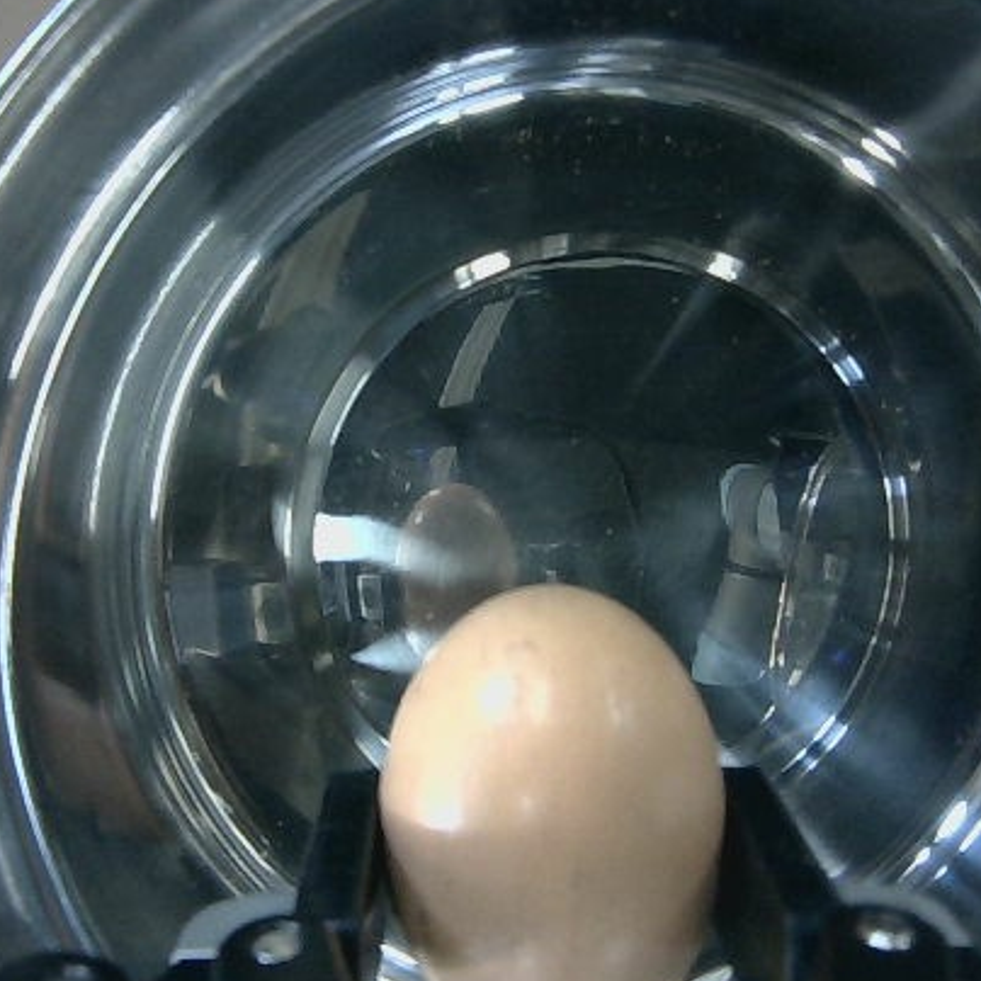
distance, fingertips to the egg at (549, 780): 0.035 m
